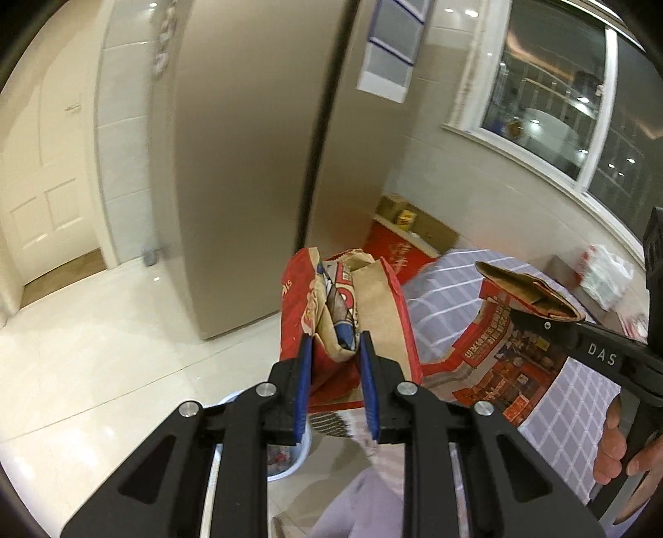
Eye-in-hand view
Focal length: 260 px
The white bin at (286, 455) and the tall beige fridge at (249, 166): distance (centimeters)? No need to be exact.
about 84cm

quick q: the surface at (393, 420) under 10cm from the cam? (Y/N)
Y

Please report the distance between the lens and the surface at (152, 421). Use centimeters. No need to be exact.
about 60cm

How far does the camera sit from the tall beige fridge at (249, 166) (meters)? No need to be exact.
about 0.62m

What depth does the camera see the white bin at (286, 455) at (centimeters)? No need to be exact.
about 62cm

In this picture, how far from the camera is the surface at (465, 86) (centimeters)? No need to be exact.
about 93cm

